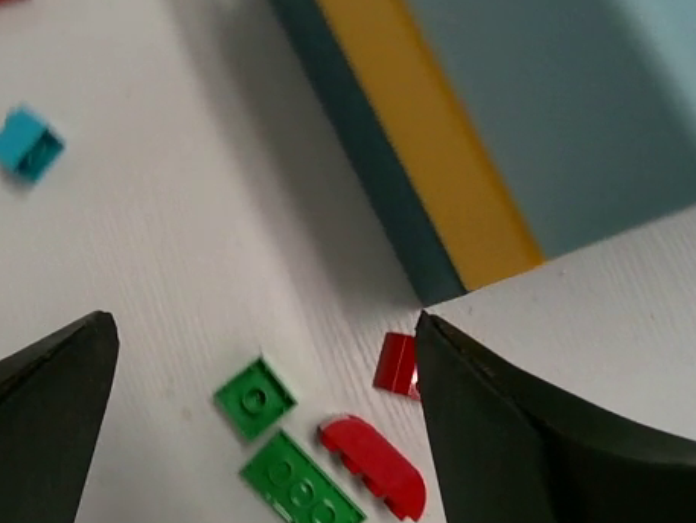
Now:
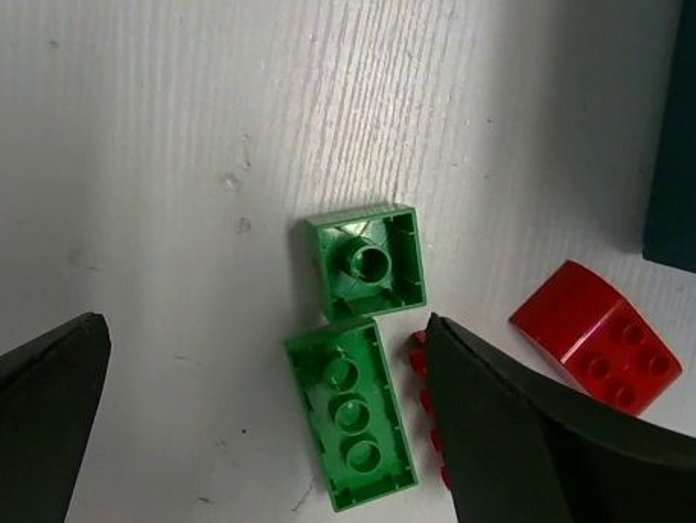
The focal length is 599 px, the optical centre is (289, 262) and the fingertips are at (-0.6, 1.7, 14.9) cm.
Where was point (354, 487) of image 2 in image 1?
out of view
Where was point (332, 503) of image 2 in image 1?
out of view
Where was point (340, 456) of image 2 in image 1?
out of view
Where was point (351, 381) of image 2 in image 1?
[289, 473]
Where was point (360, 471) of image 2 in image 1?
out of view
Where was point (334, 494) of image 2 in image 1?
out of view
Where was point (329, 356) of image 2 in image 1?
[268, 464]
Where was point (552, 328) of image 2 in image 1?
[397, 378]
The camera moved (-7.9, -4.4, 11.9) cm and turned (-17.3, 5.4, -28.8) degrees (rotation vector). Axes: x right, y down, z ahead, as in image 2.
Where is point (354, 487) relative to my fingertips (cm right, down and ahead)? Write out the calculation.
Same point in image 1: out of view, so can't triangulate
Depth ≈ 21.4 cm
Right of the camera = (x - centre x) * depth / focal length = (354 - 289) * 21.4 / 599 = 2.3 cm
Down from the camera = (y - centre y) * depth / focal length = (487 - 262) * 21.4 / 599 = 8.0 cm
Offset = (right, down, depth) - fingertips = (2.3, 8.0, 21.4) - (-0.6, 1.7, 14.9) = (2.9, 6.3, 6.5) cm
If I closed now, would that point be between the fingertips? no
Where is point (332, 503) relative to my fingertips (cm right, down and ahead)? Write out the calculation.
Same point in image 1: out of view, so can't triangulate
Depth ≈ 20.8 cm
Right of the camera = (x - centre x) * depth / focal length = (332 - 289) * 20.8 / 599 = 1.5 cm
Down from the camera = (y - centre y) * depth / focal length = (503 - 262) * 20.8 / 599 = 8.4 cm
Offset = (right, down, depth) - fingertips = (1.5, 8.4, 20.8) - (-0.6, 1.7, 14.9) = (2.1, 6.7, 5.9) cm
If I closed now, would that point be between the fingertips? no
